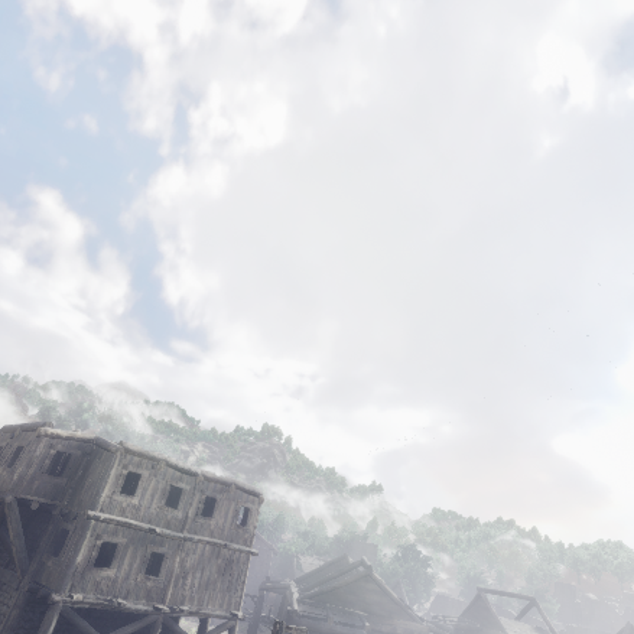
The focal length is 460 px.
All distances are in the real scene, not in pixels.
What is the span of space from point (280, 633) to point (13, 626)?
10.6 meters

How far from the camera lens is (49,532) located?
1908 cm

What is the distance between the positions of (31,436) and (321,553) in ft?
196

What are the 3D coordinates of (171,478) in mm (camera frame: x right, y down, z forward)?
(-6754, 7615, 21606)

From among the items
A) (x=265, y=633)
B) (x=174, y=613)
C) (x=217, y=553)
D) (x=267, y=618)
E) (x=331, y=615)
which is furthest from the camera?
(x=265, y=633)

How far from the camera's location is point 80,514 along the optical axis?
742 inches

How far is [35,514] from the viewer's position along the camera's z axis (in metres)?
20.7

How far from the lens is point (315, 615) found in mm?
28370

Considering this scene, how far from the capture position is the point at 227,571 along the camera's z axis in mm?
22929

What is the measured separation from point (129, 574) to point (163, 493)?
3.31 meters

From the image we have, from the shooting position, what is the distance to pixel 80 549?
703 inches

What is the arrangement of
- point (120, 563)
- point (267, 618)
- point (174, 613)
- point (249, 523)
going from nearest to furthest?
point (120, 563) → point (174, 613) → point (249, 523) → point (267, 618)

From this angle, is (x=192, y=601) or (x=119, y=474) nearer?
(x=119, y=474)

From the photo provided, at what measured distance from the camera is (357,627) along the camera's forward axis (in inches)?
1176

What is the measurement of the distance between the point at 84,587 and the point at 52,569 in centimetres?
145

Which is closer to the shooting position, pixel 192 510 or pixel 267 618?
pixel 192 510

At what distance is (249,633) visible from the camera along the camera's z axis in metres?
37.1

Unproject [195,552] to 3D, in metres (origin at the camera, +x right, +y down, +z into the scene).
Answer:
(-5.65, 11.10, 21.76)

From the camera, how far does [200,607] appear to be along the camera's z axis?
2140cm

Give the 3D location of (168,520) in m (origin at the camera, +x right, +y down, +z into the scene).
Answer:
(-6.71, 9.31, 21.07)

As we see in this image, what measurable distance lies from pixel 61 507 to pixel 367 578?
20.6 m

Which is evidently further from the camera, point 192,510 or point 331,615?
point 331,615

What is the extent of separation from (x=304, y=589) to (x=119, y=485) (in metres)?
21.3
